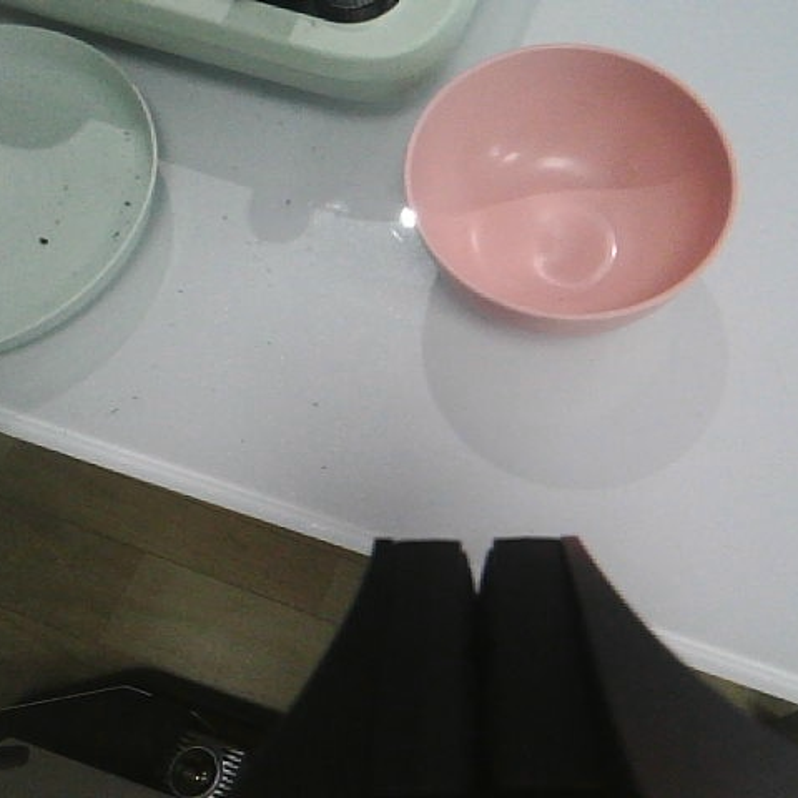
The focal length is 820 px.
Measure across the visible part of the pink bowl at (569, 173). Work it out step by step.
Real size ≈ 13.5 cm
Edges: (406, 182), (733, 182)
Apparent size = 733 − 406 = 327 px
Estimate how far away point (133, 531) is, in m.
1.131
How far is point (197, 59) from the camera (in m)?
0.397
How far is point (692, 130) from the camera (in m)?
0.357
